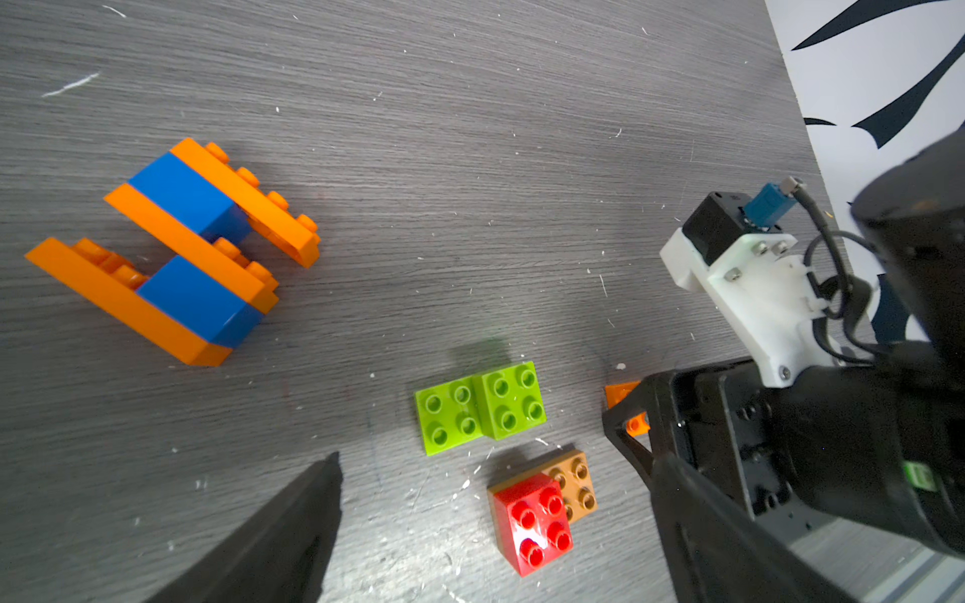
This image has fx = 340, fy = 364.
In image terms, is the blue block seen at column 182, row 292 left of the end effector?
yes
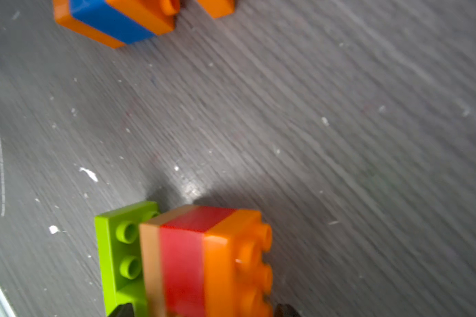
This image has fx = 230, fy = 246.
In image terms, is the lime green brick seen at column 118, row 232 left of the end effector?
yes
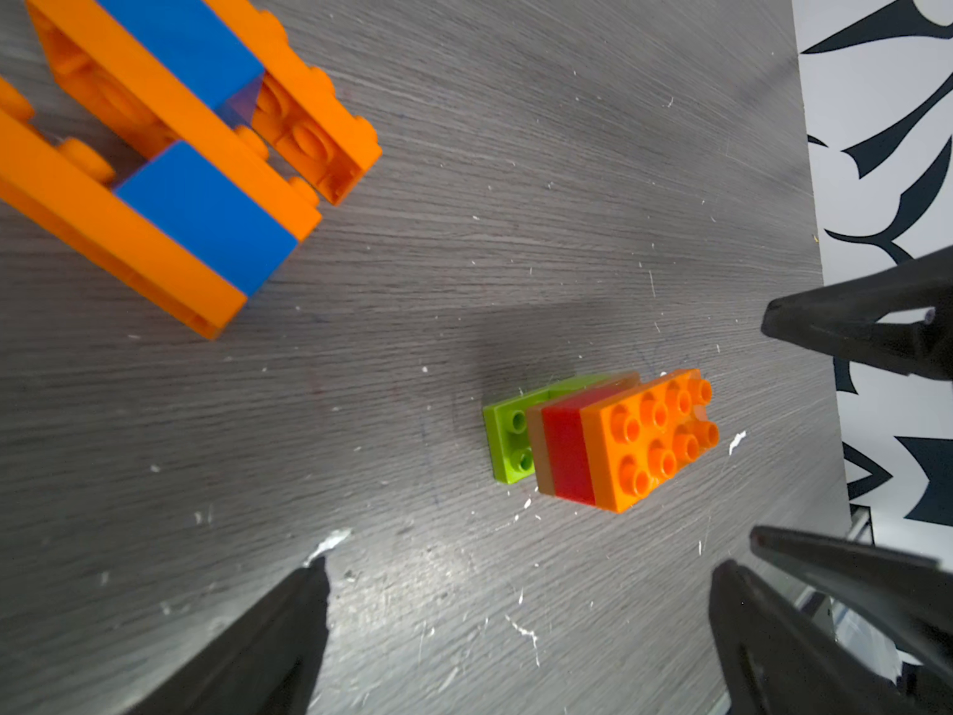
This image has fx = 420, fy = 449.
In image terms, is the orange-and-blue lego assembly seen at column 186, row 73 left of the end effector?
yes
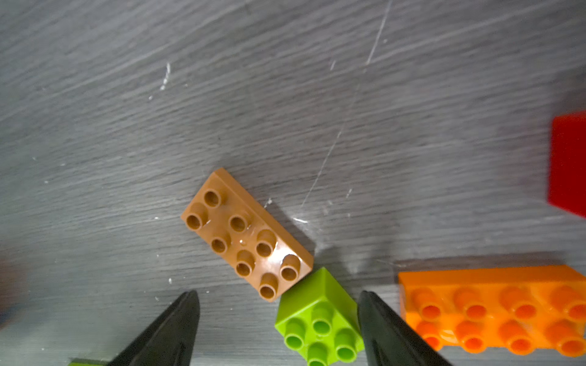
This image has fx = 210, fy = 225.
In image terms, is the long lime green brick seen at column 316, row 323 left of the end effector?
no
